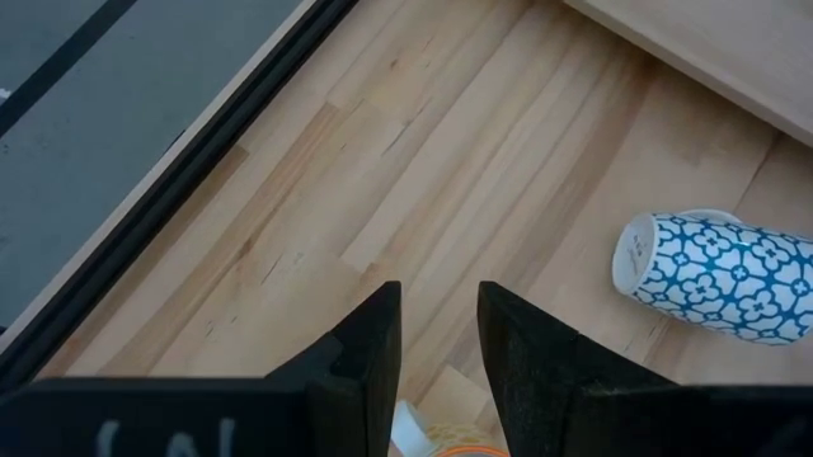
Operator: Test item: indicate whether the light blue mug is located left or right of the gripper.
Robot: Right, that's it.
Operator: Figure out whether the wooden board at (734, 43) lies left or right of the hand.
Robot: Should be right.
Operator: If I want the jaws centered on the wooden board at (734, 43) vertically in the wrist view, how far up or down do I go?
Robot: It's 0.087 m up.
